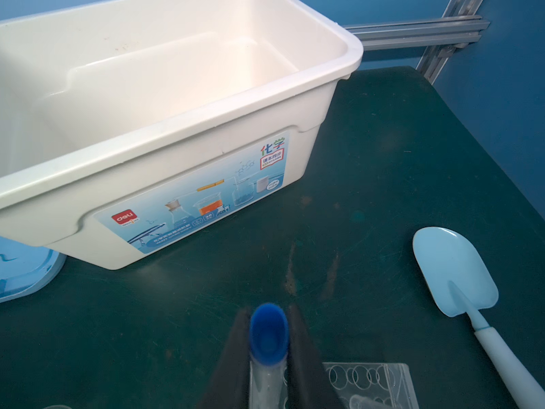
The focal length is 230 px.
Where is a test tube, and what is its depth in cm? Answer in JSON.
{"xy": [269, 326], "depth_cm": 7.9}
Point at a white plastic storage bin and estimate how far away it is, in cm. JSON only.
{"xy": [124, 118], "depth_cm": 32.8}
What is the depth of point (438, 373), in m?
0.214
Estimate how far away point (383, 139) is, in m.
0.375
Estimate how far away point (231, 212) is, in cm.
28.8
